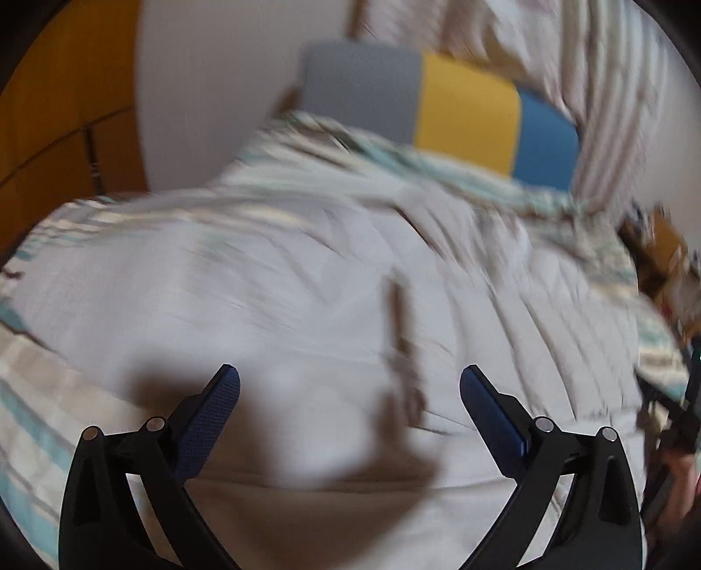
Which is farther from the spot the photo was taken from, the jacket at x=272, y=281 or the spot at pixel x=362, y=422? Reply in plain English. Of the jacket at x=272, y=281 and the spot at pixel x=362, y=422, the one farther from the camera is the jacket at x=272, y=281.
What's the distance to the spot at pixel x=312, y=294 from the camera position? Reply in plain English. The camera sees the spot at pixel x=312, y=294 at a depth of 20 centimeters.
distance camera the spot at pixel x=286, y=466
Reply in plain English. Measured from the camera, the spot at pixel x=286, y=466 is 11 centimeters away.
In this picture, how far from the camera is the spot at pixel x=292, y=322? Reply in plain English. The spot at pixel x=292, y=322 is at a depth of 18 centimeters.
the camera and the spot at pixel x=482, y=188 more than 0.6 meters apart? Yes.
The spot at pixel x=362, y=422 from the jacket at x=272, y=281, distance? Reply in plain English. A string stretched from the spot at pixel x=362, y=422 to the jacket at x=272, y=281 would measure 12 centimeters.
